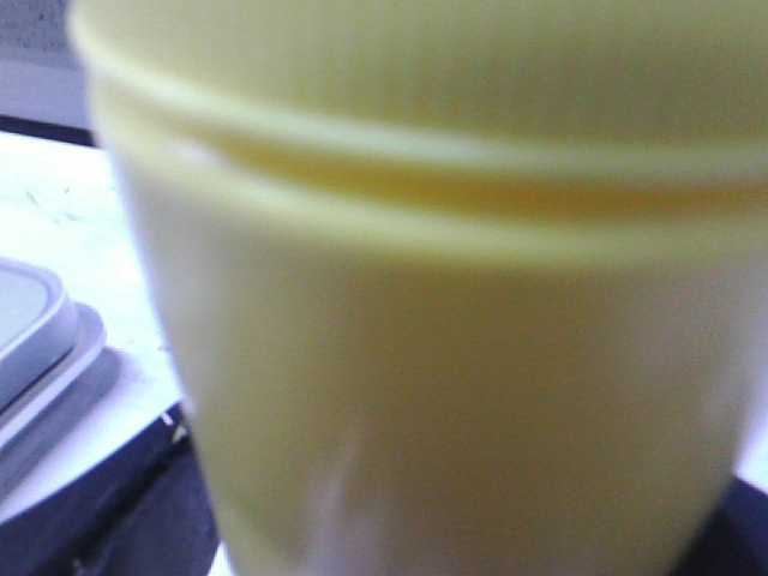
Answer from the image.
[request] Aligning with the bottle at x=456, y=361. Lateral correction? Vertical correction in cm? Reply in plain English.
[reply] Go 0.8 centimetres to the right and 2.9 centimetres up.
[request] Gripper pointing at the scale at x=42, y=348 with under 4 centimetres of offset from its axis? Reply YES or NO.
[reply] NO.
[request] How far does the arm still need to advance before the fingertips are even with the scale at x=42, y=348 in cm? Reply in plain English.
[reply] Approx. 6.1 centimetres.
